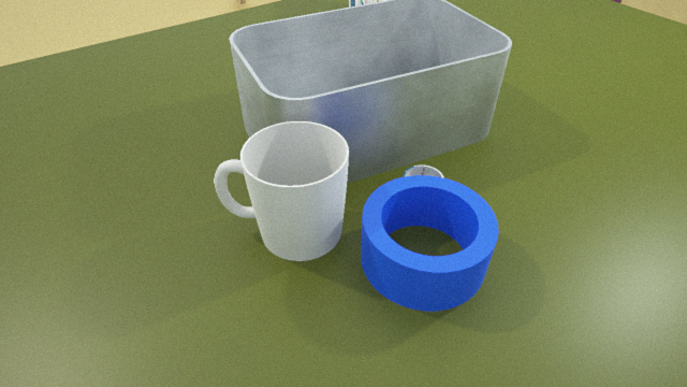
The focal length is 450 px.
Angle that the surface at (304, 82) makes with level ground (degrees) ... 90 deg
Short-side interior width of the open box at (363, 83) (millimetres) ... 162 mm
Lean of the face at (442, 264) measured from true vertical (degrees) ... 90 deg
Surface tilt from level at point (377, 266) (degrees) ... 90 deg
